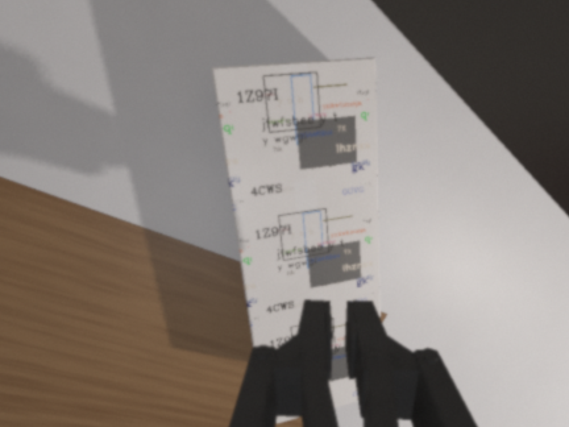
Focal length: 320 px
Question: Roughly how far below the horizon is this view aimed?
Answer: 70°

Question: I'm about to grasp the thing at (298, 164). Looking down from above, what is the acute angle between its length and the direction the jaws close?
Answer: 86°

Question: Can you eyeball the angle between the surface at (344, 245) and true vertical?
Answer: 90°

